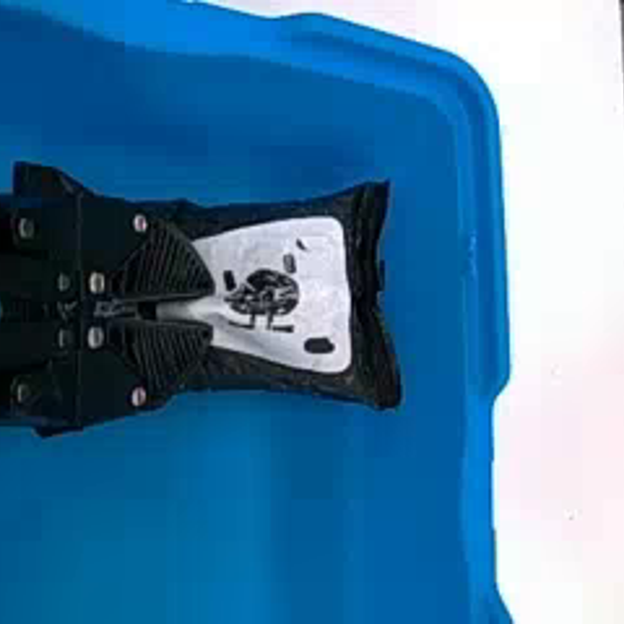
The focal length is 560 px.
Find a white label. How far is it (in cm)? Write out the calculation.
Pixel: (276, 313)
Edge pixels: (254, 227), (254, 354)
Size in the image = 354 − 227 = 127 px
Actual size ≈ 4.6 cm
Distance = focal length × actual size ÷ size in the image = 560 × 4.6 ÷ 127 = 20.3 cm
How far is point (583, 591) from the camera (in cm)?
33.4
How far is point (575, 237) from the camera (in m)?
0.331
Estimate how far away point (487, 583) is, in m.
0.207
